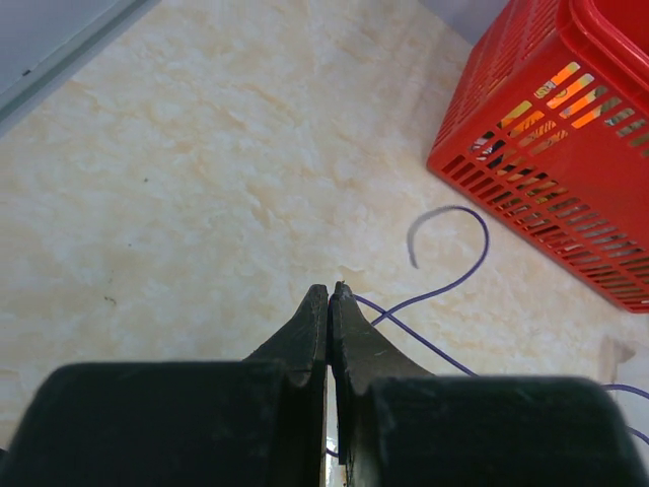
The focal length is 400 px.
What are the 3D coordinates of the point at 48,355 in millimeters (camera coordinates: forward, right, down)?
(288, -207, 82)

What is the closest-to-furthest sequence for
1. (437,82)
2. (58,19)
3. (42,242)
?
(42,242) → (58,19) → (437,82)

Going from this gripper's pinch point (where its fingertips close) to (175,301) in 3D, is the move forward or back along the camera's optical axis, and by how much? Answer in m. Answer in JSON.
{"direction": "forward", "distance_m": 0.185}

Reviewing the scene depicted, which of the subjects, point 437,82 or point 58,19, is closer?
point 58,19

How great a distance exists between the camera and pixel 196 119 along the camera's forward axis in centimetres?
39.4

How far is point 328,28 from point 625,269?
478 mm

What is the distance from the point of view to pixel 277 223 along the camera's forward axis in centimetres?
39.4

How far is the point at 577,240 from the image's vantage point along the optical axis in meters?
0.476

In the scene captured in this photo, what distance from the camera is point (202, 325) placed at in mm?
337

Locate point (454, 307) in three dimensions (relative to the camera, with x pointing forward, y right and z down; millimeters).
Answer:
(448, 142, 72)

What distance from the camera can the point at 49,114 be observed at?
342 mm

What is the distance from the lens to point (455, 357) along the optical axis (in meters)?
0.428

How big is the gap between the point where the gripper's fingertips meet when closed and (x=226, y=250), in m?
0.237

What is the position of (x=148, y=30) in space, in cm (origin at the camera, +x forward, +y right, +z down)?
(40.5, -18.7, -22.0)

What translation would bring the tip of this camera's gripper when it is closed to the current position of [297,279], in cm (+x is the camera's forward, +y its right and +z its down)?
(23.5, -3.2, 1.5)

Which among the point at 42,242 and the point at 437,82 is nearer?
the point at 42,242

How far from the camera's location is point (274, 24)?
0.474m

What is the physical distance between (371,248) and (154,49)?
30.4cm

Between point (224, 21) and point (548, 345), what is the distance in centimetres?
54.5

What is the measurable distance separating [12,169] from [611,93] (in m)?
0.479

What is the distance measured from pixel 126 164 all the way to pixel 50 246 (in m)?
0.093

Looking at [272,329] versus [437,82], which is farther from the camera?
[437,82]

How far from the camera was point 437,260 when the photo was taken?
45.9cm

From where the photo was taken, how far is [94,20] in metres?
0.400

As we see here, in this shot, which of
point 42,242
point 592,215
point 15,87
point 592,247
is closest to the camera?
point 42,242

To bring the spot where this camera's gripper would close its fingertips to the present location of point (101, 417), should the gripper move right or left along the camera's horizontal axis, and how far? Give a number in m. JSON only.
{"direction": "left", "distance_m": 0.019}

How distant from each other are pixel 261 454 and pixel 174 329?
322 mm
